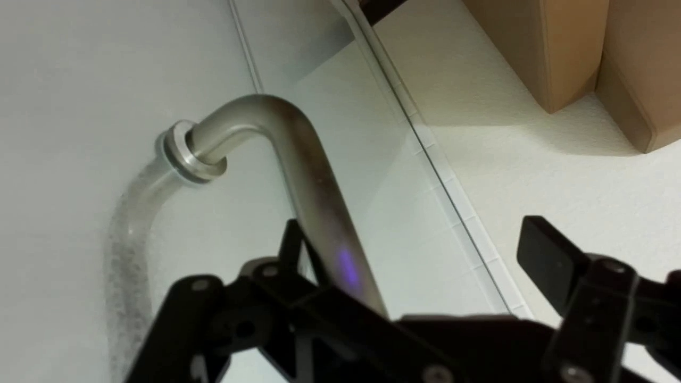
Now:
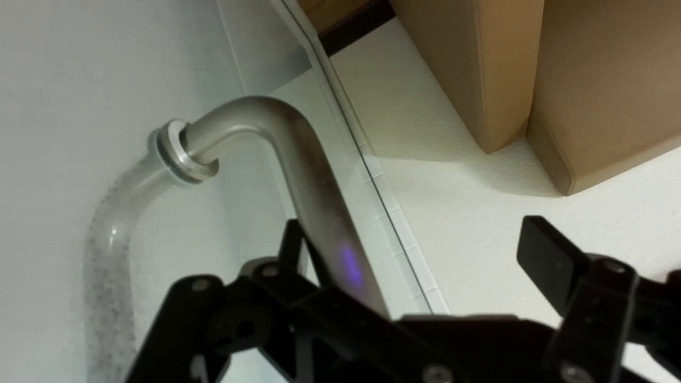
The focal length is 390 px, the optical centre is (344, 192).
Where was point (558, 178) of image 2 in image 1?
[635, 135]
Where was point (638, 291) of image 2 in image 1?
on the gripper
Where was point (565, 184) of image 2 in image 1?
[643, 140]
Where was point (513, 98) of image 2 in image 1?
[580, 47]
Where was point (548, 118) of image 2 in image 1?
[623, 67]
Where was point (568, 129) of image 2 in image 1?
[647, 77]
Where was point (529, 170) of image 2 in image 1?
[599, 128]
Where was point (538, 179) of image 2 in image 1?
[610, 137]
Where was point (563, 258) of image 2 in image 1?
on the gripper
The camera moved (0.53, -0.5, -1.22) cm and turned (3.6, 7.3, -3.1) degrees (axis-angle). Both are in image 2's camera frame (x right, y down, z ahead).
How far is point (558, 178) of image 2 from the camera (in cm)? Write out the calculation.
Same point in image 1: (635, 135)
Lens distortion: small
Without the rotation = (635, 135) rotated by (-3.6, -7.3, 3.1) degrees = (564, 177)
Disparity in x = 564 - 558 = 6 px, too small to triangulate
Depth by eye ≈ 84.6 cm
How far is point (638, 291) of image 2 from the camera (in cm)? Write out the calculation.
Same point in image 1: it moves with the camera, so can't triangulate
Depth by eye ≈ 11.2 cm
